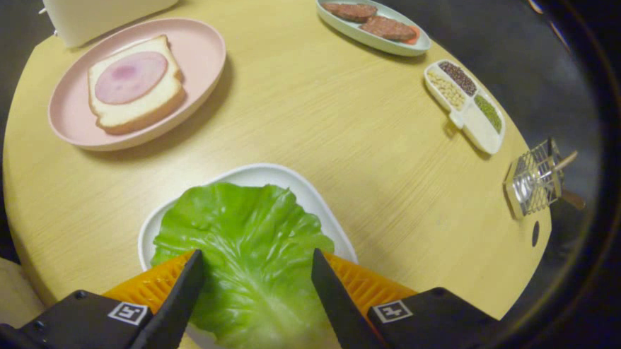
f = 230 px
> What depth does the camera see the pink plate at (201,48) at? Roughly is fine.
20 cm
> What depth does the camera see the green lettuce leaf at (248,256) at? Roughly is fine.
13 cm
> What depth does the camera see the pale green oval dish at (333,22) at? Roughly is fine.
25 cm
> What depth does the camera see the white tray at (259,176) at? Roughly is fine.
17 cm
